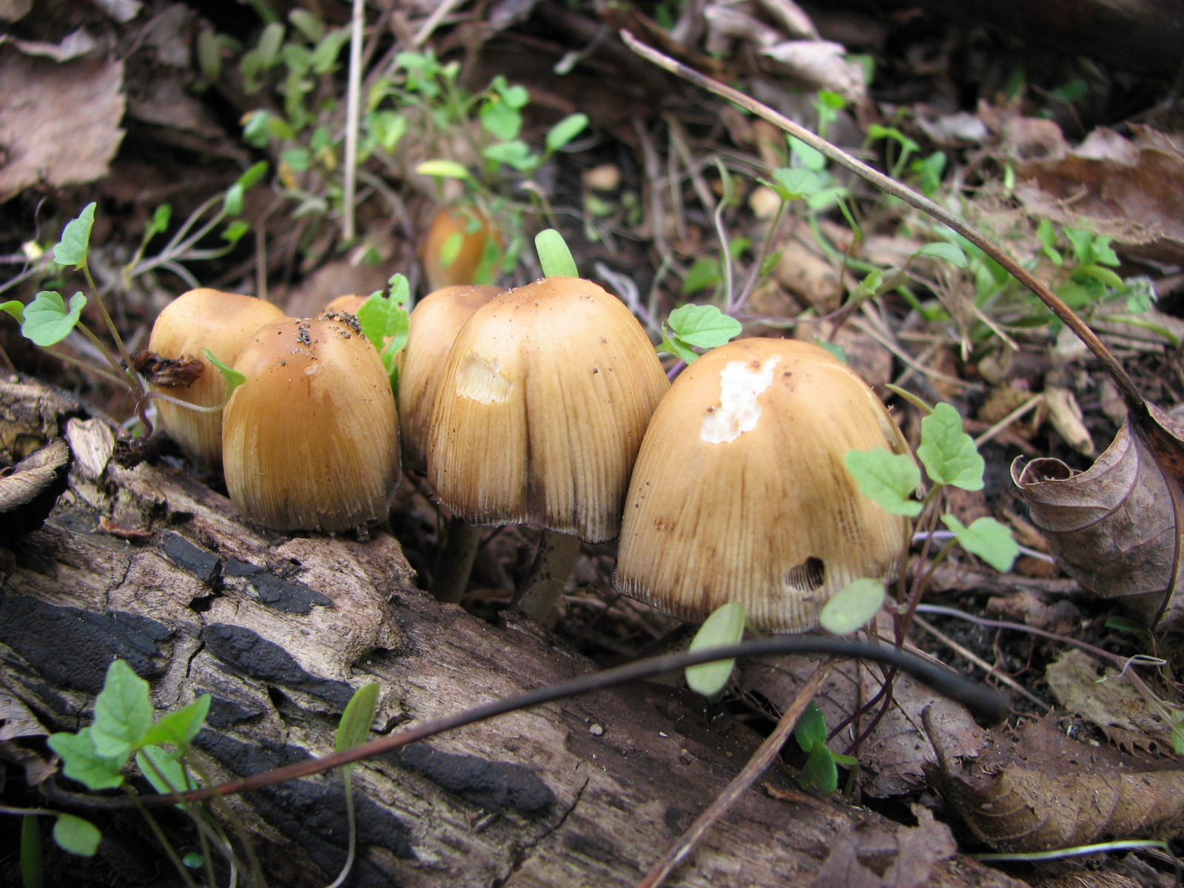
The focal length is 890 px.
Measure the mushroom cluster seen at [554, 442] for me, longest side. 0.090 m or so.
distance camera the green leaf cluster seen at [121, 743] 0.084 m, roughly.
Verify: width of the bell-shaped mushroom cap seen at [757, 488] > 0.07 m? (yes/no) no
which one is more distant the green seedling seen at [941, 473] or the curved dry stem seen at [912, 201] The curved dry stem is farther.
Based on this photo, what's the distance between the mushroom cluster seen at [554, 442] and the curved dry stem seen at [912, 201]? I get 0.059 m.
